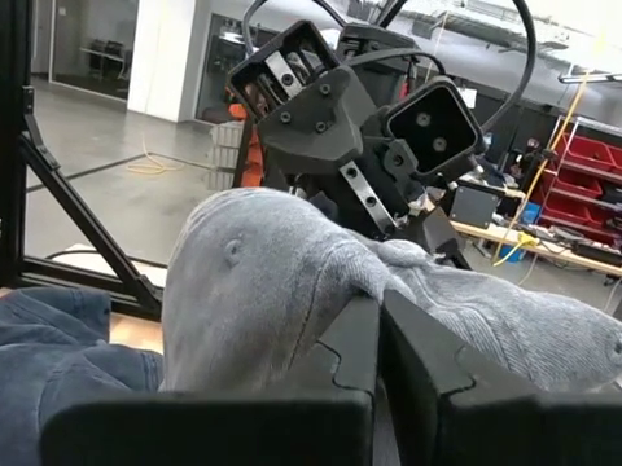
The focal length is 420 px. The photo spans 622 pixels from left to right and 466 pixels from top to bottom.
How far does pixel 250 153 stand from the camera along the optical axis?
2.707 metres

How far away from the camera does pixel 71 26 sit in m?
5.705

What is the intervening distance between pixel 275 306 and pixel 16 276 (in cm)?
69.7

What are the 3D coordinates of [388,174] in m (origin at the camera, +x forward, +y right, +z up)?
(0.245, 0.046, 0.035)

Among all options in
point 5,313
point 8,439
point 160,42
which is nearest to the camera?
point 8,439

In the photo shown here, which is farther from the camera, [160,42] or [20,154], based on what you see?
[160,42]

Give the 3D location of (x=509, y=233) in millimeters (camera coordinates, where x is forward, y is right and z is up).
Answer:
(2257, 1106, -4)

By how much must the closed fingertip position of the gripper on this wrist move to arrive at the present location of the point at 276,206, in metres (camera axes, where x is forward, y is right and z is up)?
(0.019, -0.027, 0.027)

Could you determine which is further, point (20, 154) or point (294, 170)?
point (20, 154)

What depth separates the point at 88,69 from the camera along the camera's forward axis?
5846mm

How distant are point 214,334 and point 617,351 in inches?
4.28

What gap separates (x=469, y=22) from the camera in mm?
4745

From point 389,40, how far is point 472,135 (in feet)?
0.327

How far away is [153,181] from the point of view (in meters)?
4.075

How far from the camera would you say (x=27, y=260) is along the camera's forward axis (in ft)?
2.264

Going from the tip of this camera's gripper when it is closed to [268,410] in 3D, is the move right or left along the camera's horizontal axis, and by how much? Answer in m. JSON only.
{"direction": "left", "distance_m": 0.020}

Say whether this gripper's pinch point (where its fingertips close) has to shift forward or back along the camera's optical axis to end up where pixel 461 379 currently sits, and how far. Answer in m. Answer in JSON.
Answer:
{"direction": "back", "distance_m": 0.048}

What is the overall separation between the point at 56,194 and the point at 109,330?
204 millimetres

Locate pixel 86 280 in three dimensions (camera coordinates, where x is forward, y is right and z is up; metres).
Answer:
(0.686, -0.360, -0.076)

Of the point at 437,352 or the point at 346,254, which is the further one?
the point at 346,254

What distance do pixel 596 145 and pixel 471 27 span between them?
1.951m

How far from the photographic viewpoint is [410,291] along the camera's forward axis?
0.108m

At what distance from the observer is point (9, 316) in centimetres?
49.9

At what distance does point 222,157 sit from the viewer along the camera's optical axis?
2.894 metres

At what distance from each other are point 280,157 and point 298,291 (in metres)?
0.118

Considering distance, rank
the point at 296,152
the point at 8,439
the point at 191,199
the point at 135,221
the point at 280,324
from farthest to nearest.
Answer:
the point at 191,199, the point at 135,221, the point at 8,439, the point at 296,152, the point at 280,324

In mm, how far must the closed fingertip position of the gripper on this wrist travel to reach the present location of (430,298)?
18
